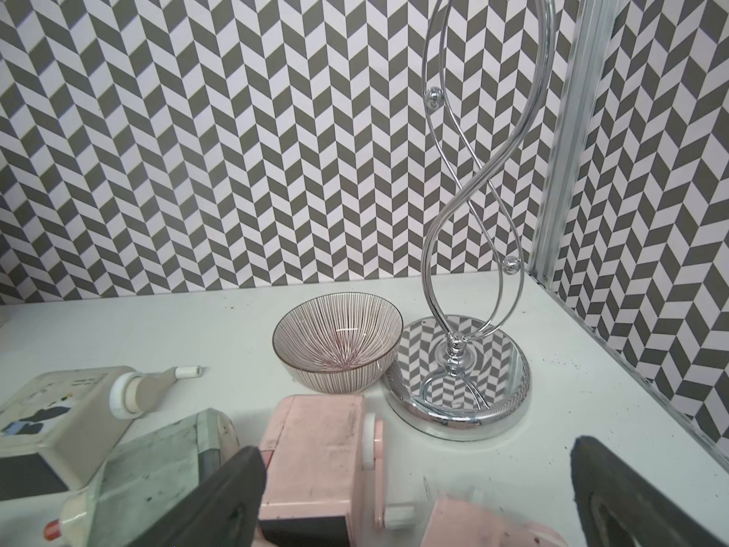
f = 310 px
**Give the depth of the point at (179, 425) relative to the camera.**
0.247 metres

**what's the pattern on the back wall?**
It's a dark grey and white chevron-like zigzag pattern.

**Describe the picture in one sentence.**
A gripper's view of a white surface with a striped bowl, a curvy chrome stand and several pink, green and cream boxy items with cranks, in front of patterned walls.

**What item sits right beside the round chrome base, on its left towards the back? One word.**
Bowl

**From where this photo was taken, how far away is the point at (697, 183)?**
0.303 metres

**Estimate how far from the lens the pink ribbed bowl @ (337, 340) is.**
0.374 metres

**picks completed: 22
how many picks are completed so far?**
22 picks are completed so far.

